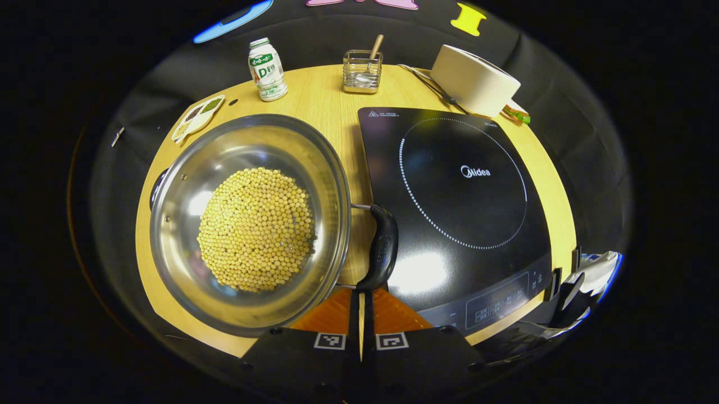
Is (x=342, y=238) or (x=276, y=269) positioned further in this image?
(x=276, y=269)

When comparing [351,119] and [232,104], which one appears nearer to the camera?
[351,119]

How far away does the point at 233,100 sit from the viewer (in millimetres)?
325

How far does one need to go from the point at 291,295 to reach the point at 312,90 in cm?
44.1

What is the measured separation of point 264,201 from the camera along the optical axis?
0.662 feet

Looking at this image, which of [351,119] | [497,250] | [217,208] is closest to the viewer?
[497,250]

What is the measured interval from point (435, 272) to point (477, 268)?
0.161 feet

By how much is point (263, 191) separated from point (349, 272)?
0.155 metres

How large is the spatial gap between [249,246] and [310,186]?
0.370 ft

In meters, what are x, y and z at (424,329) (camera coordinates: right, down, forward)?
(0.032, 0.069, 0.063)

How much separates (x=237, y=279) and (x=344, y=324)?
0.548 ft

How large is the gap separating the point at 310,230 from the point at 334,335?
141 millimetres

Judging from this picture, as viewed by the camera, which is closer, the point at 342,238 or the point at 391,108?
the point at 342,238

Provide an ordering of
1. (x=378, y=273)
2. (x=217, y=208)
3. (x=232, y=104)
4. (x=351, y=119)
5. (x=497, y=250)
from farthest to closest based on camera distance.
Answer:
(x=232, y=104), (x=351, y=119), (x=217, y=208), (x=497, y=250), (x=378, y=273)

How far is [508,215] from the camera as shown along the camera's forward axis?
0.159 m

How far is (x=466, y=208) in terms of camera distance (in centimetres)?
16.2

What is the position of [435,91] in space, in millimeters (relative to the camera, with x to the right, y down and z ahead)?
(188, -317, 331)

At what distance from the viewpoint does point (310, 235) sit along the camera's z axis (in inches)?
7.46

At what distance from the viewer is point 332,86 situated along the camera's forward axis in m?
0.329

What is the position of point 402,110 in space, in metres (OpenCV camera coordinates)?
(0.060, -0.148, 0.211)

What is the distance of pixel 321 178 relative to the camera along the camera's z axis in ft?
0.610

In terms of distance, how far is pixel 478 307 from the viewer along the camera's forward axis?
0.408 ft

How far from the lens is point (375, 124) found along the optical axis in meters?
0.200
